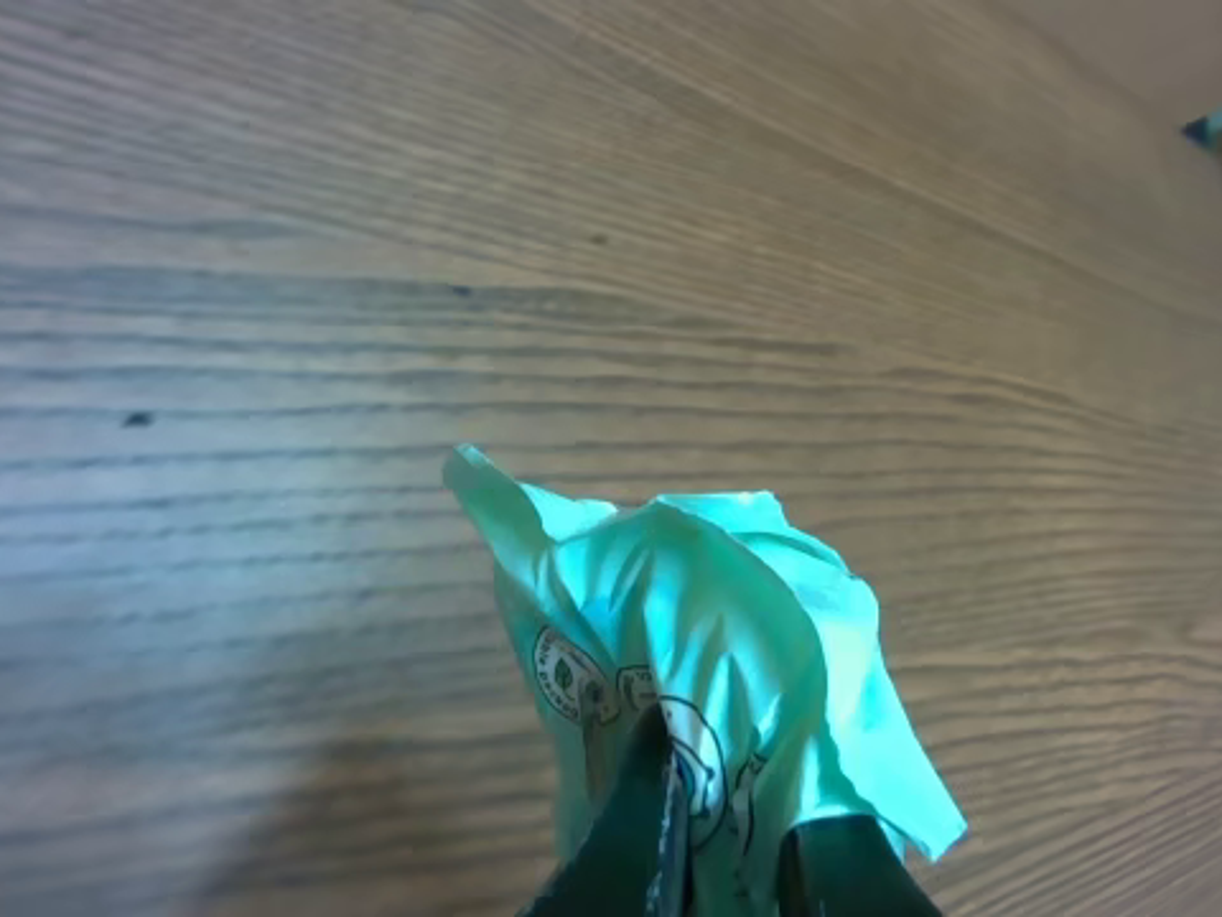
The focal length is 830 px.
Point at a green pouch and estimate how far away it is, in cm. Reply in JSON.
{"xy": [678, 602], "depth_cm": 9.0}
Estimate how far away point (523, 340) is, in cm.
23.9
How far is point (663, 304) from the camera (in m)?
0.276
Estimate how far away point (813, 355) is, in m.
0.313
